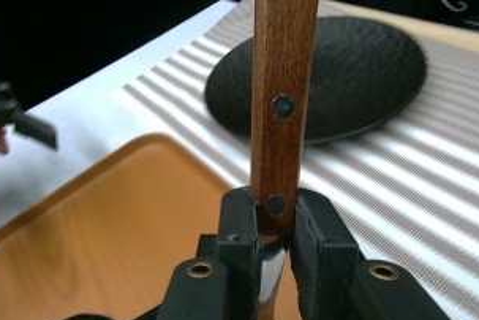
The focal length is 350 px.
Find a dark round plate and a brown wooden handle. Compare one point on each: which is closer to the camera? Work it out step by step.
Dark round plate: pixel (370, 65), depth ≈ 33.2 cm
Brown wooden handle: pixel (283, 16), depth ≈ 7.3 cm
Comparison: 7.3 < 33.2
Closer: brown wooden handle
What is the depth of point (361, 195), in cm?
25.6
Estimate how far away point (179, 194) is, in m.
0.29
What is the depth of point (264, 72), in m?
0.08
